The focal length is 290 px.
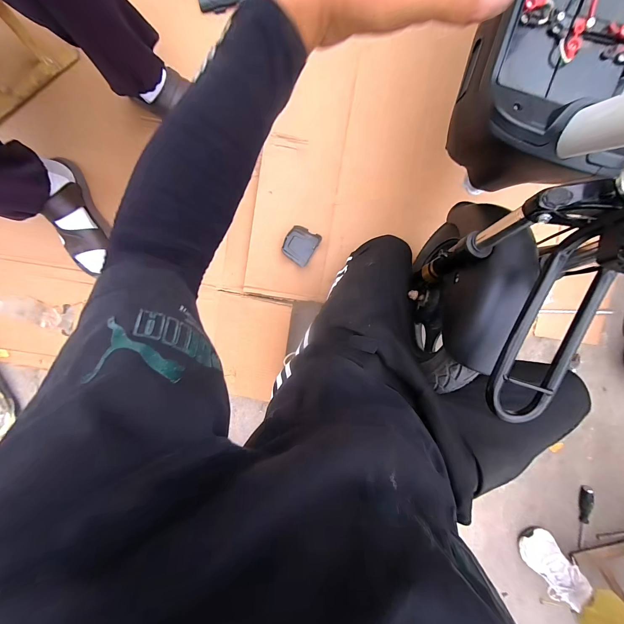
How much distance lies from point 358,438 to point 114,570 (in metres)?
0.397

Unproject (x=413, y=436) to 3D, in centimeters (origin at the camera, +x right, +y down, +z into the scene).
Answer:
(16.7, 20.4, 47.5)

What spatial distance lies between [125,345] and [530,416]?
42.3 cm

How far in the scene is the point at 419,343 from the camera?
663 millimetres

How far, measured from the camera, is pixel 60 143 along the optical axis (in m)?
0.799

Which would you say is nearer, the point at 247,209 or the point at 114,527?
the point at 114,527

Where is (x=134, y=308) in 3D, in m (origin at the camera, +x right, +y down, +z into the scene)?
(-0.113, -0.002, 0.184)

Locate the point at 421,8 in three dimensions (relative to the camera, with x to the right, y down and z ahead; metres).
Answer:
(0.071, -0.199, 0.189)

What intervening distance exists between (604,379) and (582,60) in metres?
0.805

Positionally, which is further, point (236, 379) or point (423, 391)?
point (236, 379)

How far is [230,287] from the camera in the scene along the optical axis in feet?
2.501

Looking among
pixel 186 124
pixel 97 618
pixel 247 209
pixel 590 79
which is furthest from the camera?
pixel 247 209

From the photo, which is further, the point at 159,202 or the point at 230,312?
the point at 230,312

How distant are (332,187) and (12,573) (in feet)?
2.523

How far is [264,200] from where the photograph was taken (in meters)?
0.720

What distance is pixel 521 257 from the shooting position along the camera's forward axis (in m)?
0.436

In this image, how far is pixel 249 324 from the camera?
78.5cm

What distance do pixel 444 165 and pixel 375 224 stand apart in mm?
249

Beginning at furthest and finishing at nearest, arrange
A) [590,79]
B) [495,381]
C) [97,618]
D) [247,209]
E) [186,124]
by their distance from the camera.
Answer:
[247,209]
[590,79]
[495,381]
[186,124]
[97,618]

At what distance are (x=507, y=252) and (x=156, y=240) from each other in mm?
481

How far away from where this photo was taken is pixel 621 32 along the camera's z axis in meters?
0.435

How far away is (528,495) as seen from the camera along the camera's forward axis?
33.52 inches

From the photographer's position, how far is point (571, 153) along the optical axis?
38.5 centimetres
